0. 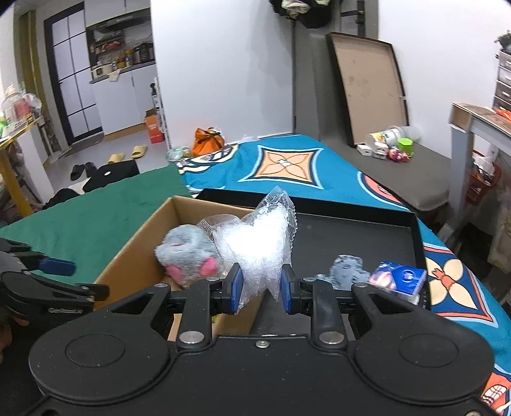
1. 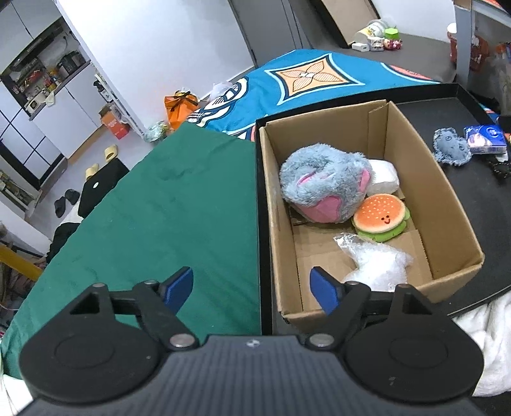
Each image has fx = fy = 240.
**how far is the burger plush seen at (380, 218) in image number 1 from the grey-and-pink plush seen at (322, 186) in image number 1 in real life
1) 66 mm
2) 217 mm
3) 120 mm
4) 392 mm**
1

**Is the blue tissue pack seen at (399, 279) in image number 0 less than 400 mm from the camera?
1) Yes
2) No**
1

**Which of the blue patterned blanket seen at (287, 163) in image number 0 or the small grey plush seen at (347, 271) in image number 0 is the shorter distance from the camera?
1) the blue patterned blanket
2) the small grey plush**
2

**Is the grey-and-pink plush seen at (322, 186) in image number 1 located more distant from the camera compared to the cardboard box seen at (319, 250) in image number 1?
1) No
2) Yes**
1

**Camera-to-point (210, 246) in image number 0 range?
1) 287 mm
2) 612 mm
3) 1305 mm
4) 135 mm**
1

